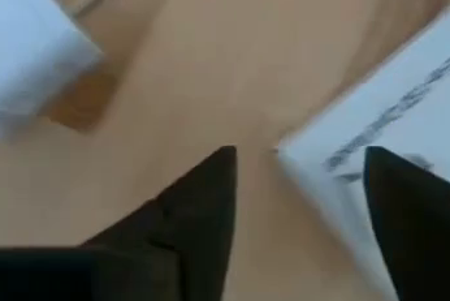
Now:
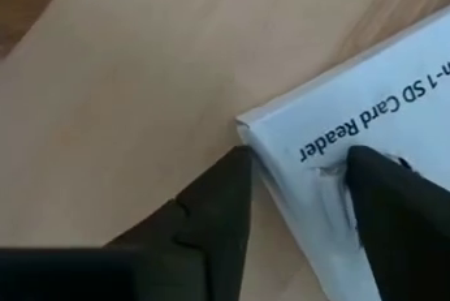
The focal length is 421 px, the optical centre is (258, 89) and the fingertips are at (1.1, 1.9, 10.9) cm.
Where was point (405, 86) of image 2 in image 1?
[403, 96]
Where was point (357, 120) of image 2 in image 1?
[369, 130]
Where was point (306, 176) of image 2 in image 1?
[333, 184]
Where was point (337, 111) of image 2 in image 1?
[351, 126]
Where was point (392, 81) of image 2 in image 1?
[390, 94]
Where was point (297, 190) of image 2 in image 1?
[327, 197]
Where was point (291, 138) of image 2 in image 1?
[317, 155]
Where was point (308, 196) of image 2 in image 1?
[337, 201]
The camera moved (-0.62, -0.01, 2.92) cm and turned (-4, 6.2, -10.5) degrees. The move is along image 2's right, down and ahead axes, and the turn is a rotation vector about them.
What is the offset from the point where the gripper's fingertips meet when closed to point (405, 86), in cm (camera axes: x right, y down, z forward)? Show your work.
Match in image 1: (403, 96)
Lens distortion: small
With the camera's turn undone = (403, 96) rotated by (4, -6.2, 10.5) degrees = (353, 88)
Parallax in x = 353 - 405 = -52 px
Pixels from centre = 353 - 258 = 95 px
Depth = (focal length * move right - pixels from centre * move ahead) / parallax = (421 * (-0.62) - 95 * 2.92) / (-52) = (-261.02 - 277.4) / (-52) = -538.42 / (-52) = 10.4 cm
Right of the camera = (x - centre x) * depth / focal length = (405 - 258) * 10.4 / 421 = 3.6 cm
Down from the camera = (y - centre y) * depth / focal length = (86 - 89) * 10.4 / 421 = -0.1 cm
From the fingertips = (right, down, depth) - fingertips = (3.6, -0.1, 10.4) - (1.1, 1.9, 10.9) = (2.5, -2.0, -0.5) cm
Between the fingers? no
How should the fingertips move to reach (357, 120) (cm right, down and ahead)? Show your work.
Match in image 1: (369, 130)
Lens distortion: small
With the camera's turn undone = (369, 130) rotated by (4, -6.2, 10.5) degrees = (315, 115)
Parallax in x = 315 - 357 = -42 px
Pixels from centre = 315 - 258 = 57 px
Depth = (focal length * move right - pixels from centre * move ahead) / parallax = (421 * (-0.62) - 57 * 2.92) / (-42) = (-261.02 - 166.44) / (-42) = -427.46 / (-42) = 10.2 cm
Right of the camera = (x - centre x) * depth / focal length = (357 - 258) * 10.2 / 421 = 2.4 cm
Down from the camera = (y - centre y) * depth / focal length = (120 - 89) * 10.2 / 421 = 0.8 cm
From the fingertips = (right, down, depth) - fingertips = (2.4, 0.8, 10.2) - (1.1, 1.9, 10.9) = (1.3, -1.1, -0.7) cm
Between the fingers? maybe
